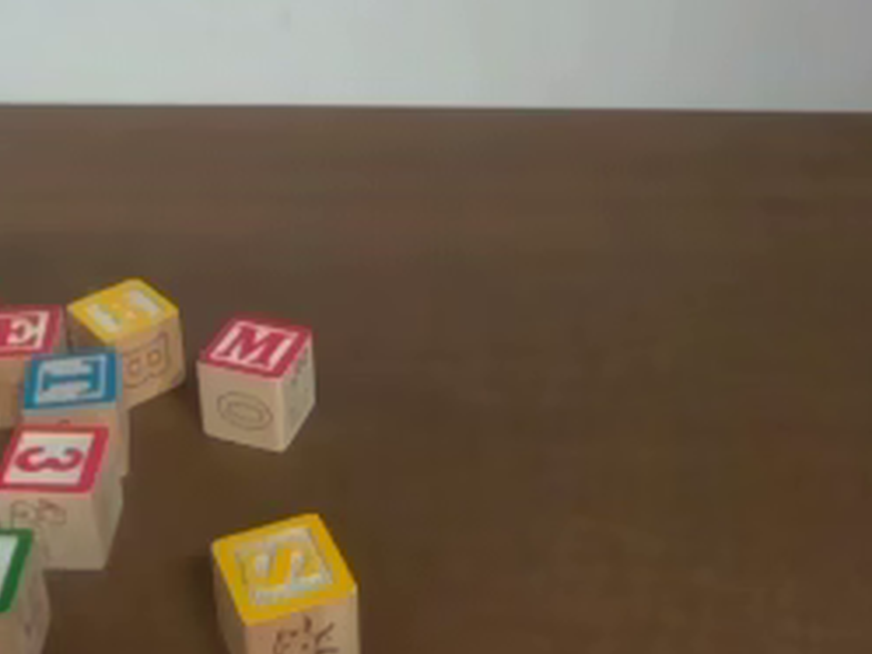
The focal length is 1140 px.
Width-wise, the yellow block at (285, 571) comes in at 29mm.
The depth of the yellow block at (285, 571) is 292mm.
